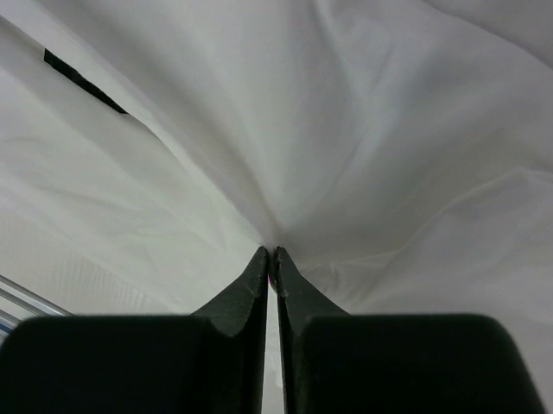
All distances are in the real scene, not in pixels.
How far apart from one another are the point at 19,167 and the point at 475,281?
241mm

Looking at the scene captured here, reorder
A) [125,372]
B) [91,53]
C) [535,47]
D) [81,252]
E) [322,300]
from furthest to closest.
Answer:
1. [81,252]
2. [91,53]
3. [535,47]
4. [322,300]
5. [125,372]

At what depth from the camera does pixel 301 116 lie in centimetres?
13.4

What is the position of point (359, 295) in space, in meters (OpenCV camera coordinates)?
(0.042, 0.044, 0.170)

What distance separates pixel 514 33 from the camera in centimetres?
10.9

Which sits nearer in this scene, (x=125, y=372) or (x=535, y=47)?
(x=125, y=372)

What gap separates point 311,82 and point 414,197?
0.211 feet

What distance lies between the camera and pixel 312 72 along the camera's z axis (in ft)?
0.419

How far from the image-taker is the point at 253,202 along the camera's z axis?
0.515 ft

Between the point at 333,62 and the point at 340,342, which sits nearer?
the point at 340,342

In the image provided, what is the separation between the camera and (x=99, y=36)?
0.143 m

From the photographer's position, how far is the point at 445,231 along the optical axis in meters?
0.144

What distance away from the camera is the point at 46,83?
0.519ft

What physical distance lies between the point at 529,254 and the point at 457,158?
52 mm

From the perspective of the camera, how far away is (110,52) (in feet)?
0.473

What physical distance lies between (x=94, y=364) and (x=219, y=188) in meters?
0.126

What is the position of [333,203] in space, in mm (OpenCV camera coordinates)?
(26, -2, 149)

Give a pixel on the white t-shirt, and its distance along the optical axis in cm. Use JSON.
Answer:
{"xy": [363, 129], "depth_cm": 13.2}
